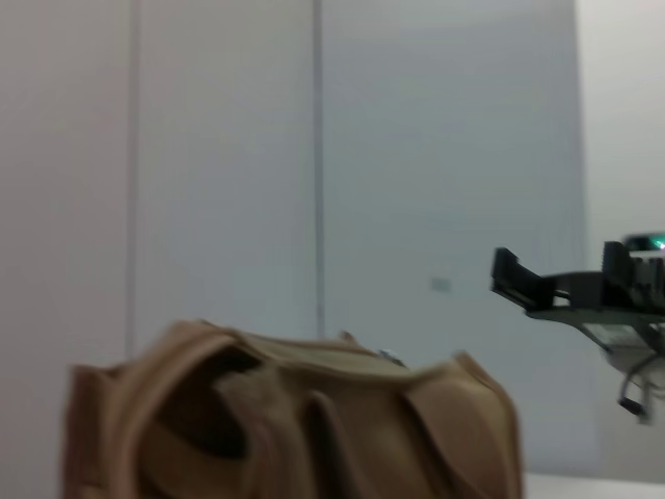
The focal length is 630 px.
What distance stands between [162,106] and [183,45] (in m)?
0.090

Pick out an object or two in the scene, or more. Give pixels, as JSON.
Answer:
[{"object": "bag", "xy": [290, 426]}]

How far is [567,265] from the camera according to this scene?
2.820 feet

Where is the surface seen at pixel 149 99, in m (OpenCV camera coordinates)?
(-0.192, -0.167, 0.693)

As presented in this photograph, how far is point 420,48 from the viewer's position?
95.3 cm

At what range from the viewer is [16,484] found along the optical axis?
528 mm

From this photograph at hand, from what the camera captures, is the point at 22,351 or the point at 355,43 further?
the point at 355,43

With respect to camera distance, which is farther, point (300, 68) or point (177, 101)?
point (300, 68)

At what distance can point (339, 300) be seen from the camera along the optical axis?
3.242 ft

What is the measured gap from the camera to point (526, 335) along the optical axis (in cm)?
87.6

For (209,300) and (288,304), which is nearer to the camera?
(209,300)

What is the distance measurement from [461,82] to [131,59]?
1.565ft

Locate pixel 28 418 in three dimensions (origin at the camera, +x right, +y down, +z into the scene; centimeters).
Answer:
(-25.2, 14.1, 54.3)

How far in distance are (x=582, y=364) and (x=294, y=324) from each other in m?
0.396

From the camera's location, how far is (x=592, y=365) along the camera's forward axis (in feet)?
2.762

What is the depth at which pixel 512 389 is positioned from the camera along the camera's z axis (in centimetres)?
87.9

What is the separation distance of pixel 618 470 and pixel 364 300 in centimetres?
43.5

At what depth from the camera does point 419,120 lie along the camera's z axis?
0.950 metres
